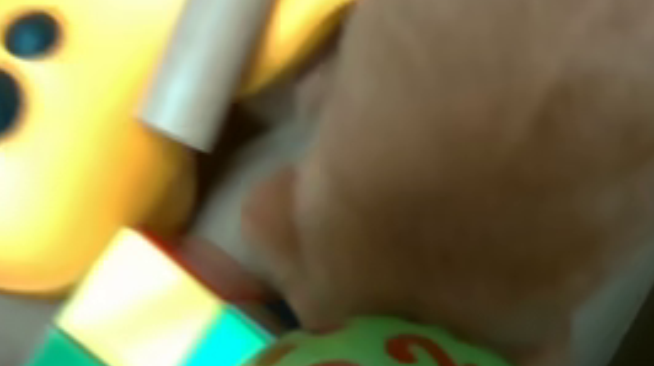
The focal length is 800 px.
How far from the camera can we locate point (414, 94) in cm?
12.0

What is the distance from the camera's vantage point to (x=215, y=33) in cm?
14.7

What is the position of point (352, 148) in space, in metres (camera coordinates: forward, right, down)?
(0.127, 0.004, -0.005)

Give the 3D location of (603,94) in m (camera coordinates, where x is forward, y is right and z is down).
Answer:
(0.112, 0.039, -0.013)

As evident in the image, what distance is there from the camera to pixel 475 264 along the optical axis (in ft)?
0.39

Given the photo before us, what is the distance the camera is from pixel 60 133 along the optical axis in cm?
14.6

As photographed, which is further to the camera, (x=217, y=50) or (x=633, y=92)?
(x=217, y=50)

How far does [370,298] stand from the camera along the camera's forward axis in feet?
0.42

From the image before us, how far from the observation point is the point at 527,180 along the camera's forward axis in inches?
4.47

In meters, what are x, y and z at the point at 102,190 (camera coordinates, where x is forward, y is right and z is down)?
(0.151, -0.041, 0.002)

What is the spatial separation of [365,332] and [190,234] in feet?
0.28

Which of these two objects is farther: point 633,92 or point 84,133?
point 84,133

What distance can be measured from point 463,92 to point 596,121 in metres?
0.02

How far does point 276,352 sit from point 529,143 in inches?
1.96

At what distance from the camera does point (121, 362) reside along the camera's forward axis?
0.501ft

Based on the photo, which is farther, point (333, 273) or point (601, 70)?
point (333, 273)

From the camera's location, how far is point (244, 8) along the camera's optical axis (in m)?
0.15

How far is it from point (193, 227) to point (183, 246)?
0.095 feet

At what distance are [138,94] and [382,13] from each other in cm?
4.9

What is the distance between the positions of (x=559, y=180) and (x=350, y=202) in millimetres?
33

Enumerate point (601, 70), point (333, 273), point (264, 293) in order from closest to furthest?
point (601, 70) → point (333, 273) → point (264, 293)

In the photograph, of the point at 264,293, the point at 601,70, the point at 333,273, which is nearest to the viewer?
the point at 601,70

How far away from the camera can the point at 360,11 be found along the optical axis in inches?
5.33
